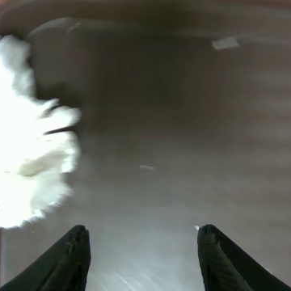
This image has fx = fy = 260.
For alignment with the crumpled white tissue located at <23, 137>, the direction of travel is left.
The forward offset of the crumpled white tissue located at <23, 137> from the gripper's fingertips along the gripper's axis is 52 millimeters.
